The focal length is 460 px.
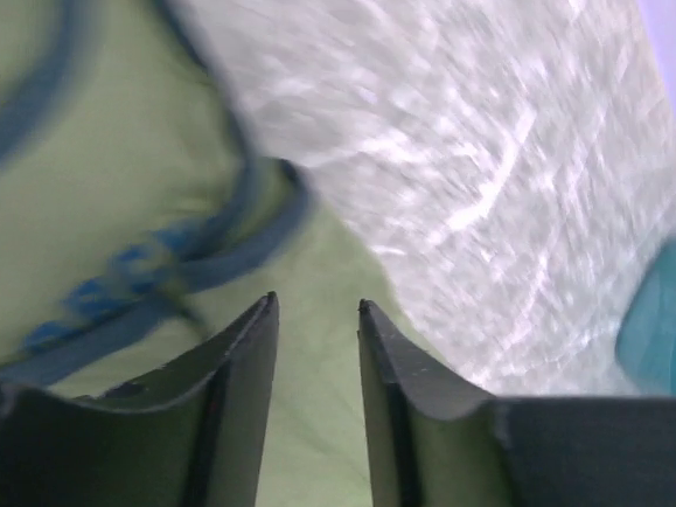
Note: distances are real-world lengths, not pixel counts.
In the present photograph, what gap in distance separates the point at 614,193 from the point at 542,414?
1.766 ft

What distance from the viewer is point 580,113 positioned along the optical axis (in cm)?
41.8

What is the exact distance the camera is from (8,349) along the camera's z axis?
0.201m

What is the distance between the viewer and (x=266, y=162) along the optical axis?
0.817 ft

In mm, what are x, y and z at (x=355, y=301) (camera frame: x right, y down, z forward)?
(12, 32, 304)

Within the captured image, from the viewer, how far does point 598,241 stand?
19.30 inches

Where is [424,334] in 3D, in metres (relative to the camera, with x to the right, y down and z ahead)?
(0.069, 0.065, 0.365)

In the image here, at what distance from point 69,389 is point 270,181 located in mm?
142

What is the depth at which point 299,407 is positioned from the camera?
29.9 cm

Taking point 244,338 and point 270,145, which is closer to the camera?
point 244,338

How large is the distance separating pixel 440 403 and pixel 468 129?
1.003ft

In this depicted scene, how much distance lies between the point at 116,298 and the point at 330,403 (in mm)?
157

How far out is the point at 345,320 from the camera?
301mm

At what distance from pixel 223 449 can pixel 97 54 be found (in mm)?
189

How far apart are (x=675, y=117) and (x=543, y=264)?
0.269 m

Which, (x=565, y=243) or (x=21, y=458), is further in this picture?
(x=565, y=243)

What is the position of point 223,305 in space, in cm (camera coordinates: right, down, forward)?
(-6.1, 2.8, 24.5)

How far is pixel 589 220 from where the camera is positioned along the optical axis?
469mm

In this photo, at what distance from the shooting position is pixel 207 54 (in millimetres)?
226

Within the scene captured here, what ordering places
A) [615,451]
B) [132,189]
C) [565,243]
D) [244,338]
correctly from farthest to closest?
[565,243] > [132,189] > [244,338] > [615,451]

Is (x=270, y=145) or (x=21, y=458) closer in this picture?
(x=21, y=458)

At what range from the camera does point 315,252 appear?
284 mm

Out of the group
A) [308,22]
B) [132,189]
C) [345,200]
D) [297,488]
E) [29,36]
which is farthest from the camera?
[297,488]
